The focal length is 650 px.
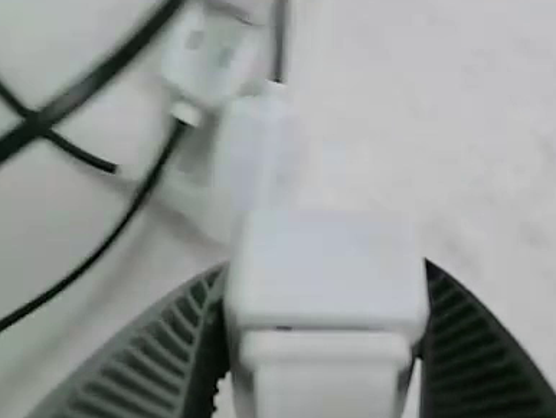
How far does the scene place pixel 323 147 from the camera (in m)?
0.221

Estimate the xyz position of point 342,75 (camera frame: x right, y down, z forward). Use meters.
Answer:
(0.021, -0.044, 0.216)

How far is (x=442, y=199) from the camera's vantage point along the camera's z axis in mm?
220

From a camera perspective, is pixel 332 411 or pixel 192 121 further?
pixel 192 121

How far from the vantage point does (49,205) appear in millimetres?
239

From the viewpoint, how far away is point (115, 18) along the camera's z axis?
233 mm

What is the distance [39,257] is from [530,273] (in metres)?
0.173

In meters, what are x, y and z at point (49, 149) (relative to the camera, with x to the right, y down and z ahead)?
(-0.082, -0.021, 0.235)

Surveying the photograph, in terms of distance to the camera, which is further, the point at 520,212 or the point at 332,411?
the point at 520,212

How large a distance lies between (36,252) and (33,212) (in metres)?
0.015

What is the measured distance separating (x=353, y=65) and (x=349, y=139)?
0.081 ft

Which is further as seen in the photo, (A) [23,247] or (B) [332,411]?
(A) [23,247]

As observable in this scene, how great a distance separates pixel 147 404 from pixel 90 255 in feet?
0.513

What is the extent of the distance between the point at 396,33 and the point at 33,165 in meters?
0.135

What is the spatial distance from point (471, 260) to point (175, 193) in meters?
0.105

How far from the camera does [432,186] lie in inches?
8.65

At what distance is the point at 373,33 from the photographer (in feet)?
0.695

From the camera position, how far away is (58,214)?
0.784ft

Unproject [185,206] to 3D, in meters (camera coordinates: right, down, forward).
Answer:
(-0.033, -0.001, 0.232)

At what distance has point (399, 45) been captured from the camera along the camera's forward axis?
211 mm

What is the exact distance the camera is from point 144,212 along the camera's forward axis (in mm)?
235
